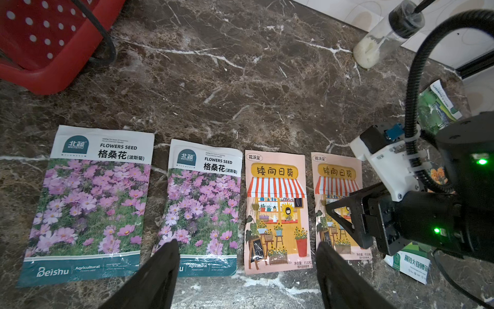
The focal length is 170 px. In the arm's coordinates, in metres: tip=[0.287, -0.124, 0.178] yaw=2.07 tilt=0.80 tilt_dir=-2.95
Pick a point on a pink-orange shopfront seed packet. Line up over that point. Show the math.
Pink-orange shopfront seed packet: pixel (276, 243)
Where the gripper would land: (211, 225)
Error right in the image: about 0.101 m
Error up in the image: about -0.028 m
Image right, in the arm's axes = (cos(yaw), sin(yaw)) = (cos(2.07), sin(2.07)) = (-0.479, 0.878)
Image up, in the arm's axes = (-sin(yaw), cos(yaw)) = (-0.878, -0.479)
Move = error right * image right + error up * image up = 0.101 * (-0.479, 0.878) + (-0.028) * (-0.878, -0.479) = (-0.024, 0.102) m
Goal = tip + move = (0.287, -0.124) + (-0.024, 0.102) = (0.263, -0.022) m
Distance to move = sqrt((-0.024)^2 + 0.102^2) = 0.105 m
Lined up to begin with (within 0.02 m)? 0.105 >= 0.02, so no
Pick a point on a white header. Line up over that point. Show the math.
White header: pixel (79, 143)
Where the gripper would land: (211, 225)
Error right in the image: about -0.171 m
Error up in the image: about 0.098 m
Image right, in the arm's axes = (cos(yaw), sin(yaw)) = (cos(2.07), sin(2.07)) = (-0.479, 0.878)
Image up, in the arm's axes = (-sin(yaw), cos(yaw)) = (-0.878, -0.479)
Move = error right * image right + error up * image up = -0.171 * (-0.479, 0.878) + 0.098 * (-0.878, -0.479) = (-0.004, -0.197) m
Goal = tip + move = (0.287, -0.124) + (-0.004, -0.197) = (0.283, -0.321) m
Distance to move = sqrt((-0.004)^2 + (-0.197)^2) = 0.197 m
Lined up to begin with (within 0.02 m)? 0.197 >= 0.02, so no
